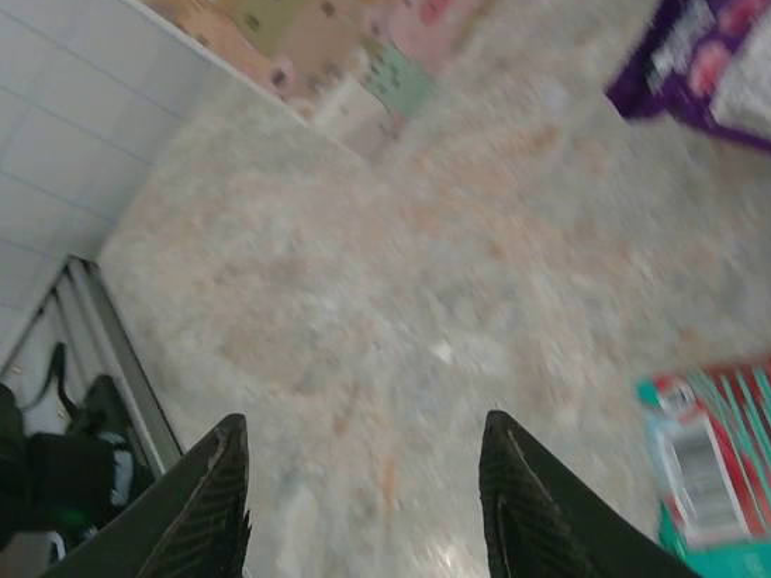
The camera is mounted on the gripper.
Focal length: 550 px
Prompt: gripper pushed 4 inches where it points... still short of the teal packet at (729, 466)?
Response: no

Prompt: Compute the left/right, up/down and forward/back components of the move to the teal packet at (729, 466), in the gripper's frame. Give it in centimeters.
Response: right by 11.0 centimeters, down by 5.9 centimeters, forward by 4.8 centimeters

